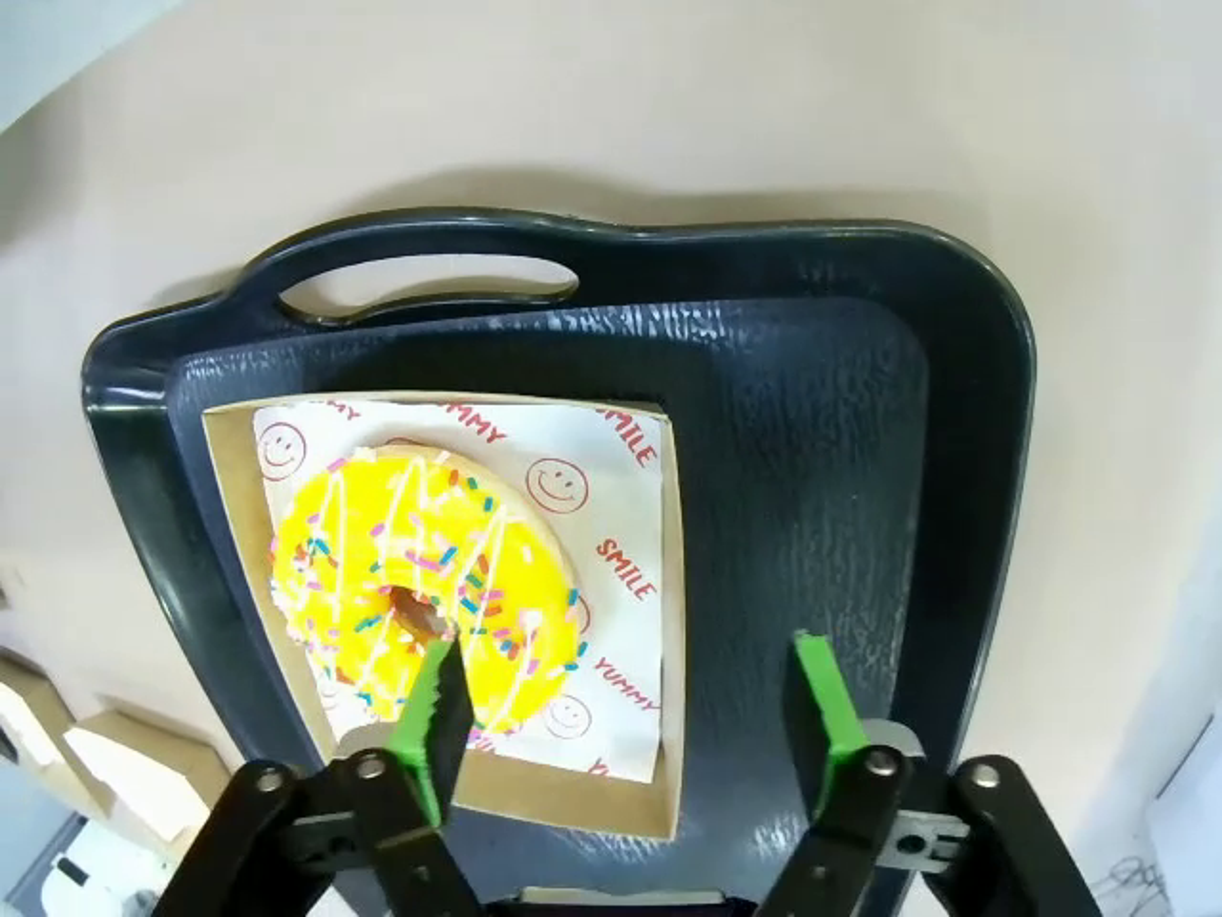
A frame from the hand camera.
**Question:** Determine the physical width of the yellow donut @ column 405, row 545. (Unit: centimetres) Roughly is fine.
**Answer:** 9 cm

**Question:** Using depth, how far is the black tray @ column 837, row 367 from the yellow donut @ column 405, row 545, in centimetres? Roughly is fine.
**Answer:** 12 cm

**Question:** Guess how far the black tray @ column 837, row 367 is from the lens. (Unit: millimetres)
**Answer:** 161 mm

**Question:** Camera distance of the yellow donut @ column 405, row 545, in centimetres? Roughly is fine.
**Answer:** 17 cm

